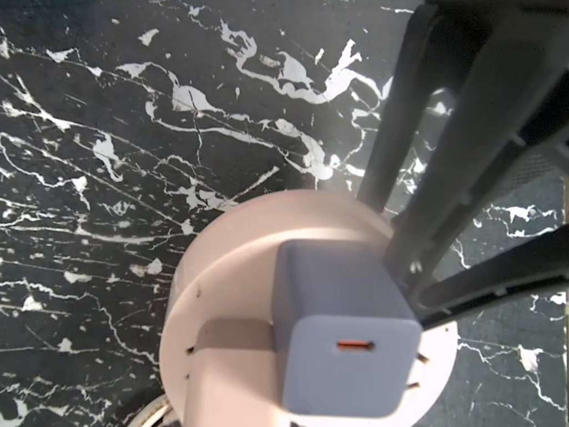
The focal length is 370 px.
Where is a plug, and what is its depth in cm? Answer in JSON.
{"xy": [346, 325], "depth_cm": 8.0}
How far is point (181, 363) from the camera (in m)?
0.12
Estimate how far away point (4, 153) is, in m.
0.16
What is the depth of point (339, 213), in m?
0.12
